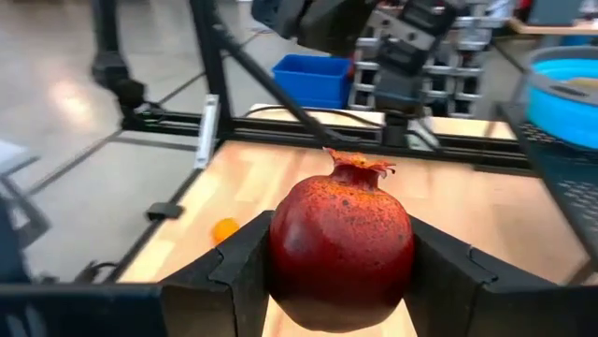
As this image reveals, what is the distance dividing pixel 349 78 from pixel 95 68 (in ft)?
5.949

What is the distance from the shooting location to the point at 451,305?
0.216ft

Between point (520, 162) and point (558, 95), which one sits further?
point (520, 162)

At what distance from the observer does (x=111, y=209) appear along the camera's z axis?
1.696 m

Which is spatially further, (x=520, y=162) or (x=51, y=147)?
(x=51, y=147)

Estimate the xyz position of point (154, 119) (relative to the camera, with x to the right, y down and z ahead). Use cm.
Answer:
(-35.1, -12.0, 72.2)

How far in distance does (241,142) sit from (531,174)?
1.855ft

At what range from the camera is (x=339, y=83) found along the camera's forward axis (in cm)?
203.8

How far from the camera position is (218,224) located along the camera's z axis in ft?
1.440

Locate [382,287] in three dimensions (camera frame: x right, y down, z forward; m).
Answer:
(0.021, 0.030, 0.076)

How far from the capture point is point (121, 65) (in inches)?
24.92

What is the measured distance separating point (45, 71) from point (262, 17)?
4661mm

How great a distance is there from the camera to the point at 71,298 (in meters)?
0.035

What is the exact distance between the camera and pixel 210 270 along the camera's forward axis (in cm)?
6.3

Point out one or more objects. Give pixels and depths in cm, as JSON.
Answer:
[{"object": "dried crown", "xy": [357, 172], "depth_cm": 8.6}]

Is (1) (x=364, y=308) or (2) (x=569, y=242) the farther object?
(2) (x=569, y=242)

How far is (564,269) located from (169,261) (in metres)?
0.529

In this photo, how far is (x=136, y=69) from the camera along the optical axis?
3535 millimetres
